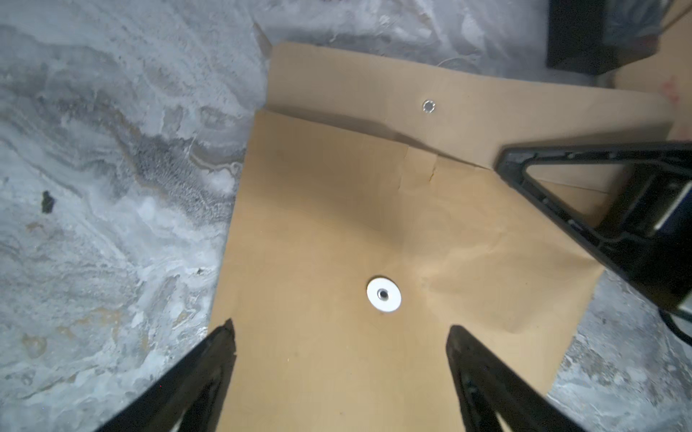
1. Please check if the fingers are aligned to the paper at column 354, row 207 within 1.1 inches. Answer yes or no.
Yes
2. How far should I advance the hand so its fingertips are level with the paper at column 354, row 207? A rough figure will do.
Roughly 3 inches
